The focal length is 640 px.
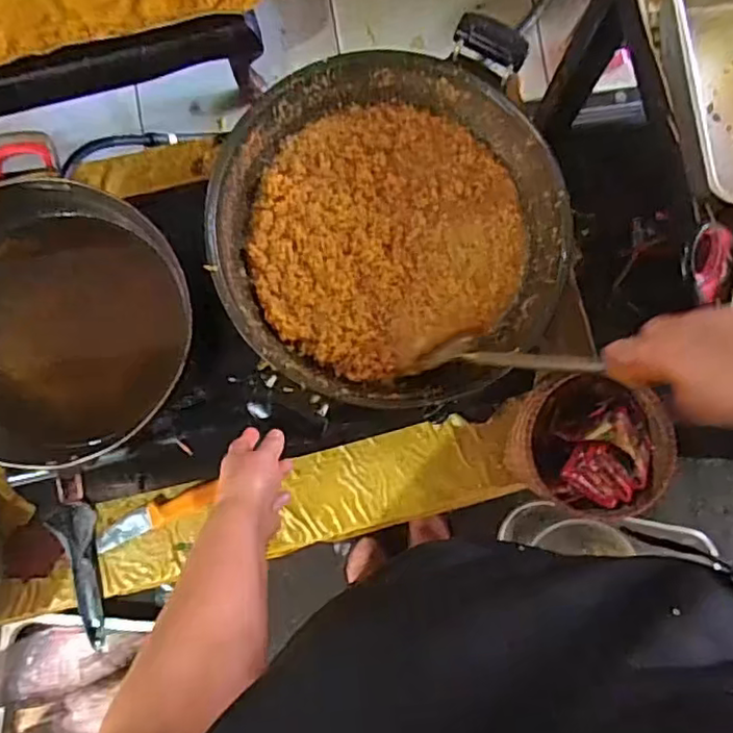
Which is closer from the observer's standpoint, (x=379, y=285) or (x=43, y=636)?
(x=379, y=285)

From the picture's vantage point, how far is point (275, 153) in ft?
2.508

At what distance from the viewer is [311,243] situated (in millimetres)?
755

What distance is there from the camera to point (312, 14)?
1.228m

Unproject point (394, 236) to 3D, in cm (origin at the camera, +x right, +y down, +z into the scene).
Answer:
(3.3, -15.5, 76.7)

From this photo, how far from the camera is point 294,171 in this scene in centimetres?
76.4

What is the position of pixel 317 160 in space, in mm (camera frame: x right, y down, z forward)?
(-59, -246, 768)

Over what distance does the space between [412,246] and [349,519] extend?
398 millimetres

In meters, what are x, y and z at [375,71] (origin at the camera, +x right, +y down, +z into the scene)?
(0.010, -0.347, 0.757)

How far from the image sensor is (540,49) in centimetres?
125.7

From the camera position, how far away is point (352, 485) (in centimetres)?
92.0

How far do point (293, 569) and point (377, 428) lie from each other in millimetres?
445

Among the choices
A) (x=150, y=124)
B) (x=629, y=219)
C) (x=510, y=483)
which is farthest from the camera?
(x=150, y=124)

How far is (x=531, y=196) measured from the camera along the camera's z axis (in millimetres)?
776

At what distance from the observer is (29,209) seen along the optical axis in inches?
30.47

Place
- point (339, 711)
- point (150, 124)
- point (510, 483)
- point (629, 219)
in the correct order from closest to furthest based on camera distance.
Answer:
point (339, 711) → point (510, 483) → point (629, 219) → point (150, 124)

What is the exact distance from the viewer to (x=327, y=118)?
775mm

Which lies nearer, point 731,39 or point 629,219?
point 731,39

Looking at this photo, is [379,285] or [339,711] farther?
[379,285]

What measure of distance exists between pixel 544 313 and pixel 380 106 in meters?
0.316

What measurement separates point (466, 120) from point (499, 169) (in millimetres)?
73

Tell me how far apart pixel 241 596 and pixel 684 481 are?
1.123m

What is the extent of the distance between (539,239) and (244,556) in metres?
0.515
